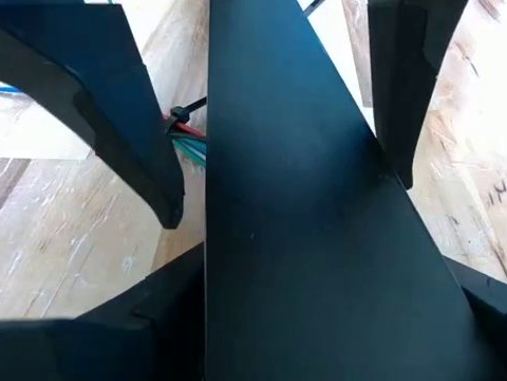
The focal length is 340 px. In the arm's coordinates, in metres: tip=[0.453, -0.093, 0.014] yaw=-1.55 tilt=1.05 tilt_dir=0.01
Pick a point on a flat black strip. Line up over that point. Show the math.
Flat black strip: at (297, 212)
Spot straight below the gripper: (310, 253)
Offset right in the picture ≈ -0.006 m
Offset up in the picture ≈ -0.006 m, after correcting for the viewing angle (in raw pixels, the point is above the landing spot)
Picture right, in the arm's axes = (cos(yaw), sin(yaw)) = (cos(-1.55), sin(-1.55)) = (0.021, -1.000)
Picture up, in the arm's axes = (-sin(yaw), cos(yaw)) = (1.000, 0.021)
Move = offset right × picture right + offset up × picture up = -0.006 × (0.021, -1.000) + (-0.006) × (1.000, 0.021) = (-0.006, 0.006) m
Goal = tip + move = (0.453, -0.093) + (-0.006, 0.006) = (0.447, -0.087) m
Distance to move = √((-0.006)² + 0.006²) = 0.008 m
Lined up to begin with (within 0.02 m)? 0.008 < 0.02, so yes
